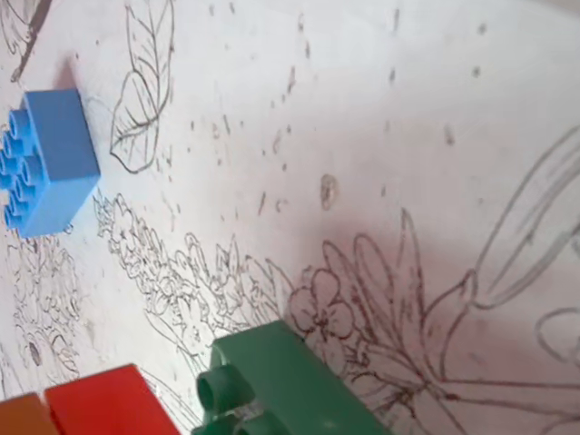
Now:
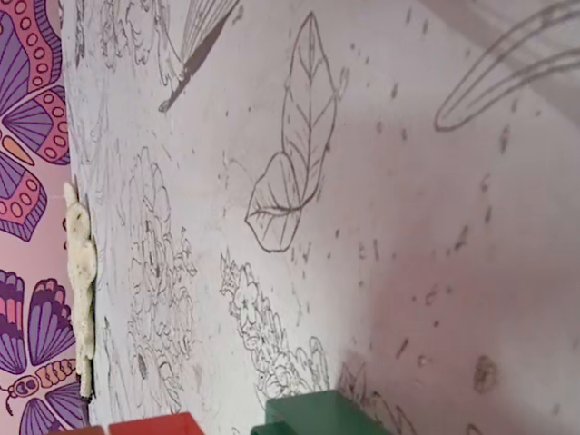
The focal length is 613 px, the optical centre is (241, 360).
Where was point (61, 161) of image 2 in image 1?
out of view
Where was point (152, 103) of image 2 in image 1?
[4, 77]
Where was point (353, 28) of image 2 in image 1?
out of view
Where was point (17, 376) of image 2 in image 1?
out of view
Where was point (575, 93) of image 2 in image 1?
out of view
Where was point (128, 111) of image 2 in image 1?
out of view
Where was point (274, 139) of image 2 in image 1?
[124, 61]
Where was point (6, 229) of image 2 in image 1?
out of view
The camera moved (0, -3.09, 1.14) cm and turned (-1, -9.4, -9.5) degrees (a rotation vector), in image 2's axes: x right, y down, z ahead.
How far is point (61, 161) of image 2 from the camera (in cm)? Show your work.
Match in image 1: out of view, so can't triangulate
Depth by eye ≈ 71.5 cm
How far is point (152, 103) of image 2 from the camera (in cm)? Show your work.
Match in image 1: (4, 77)
Lens distortion: small, but non-square pixels can throw off triangulation
Depth by eye ≈ 29.6 cm
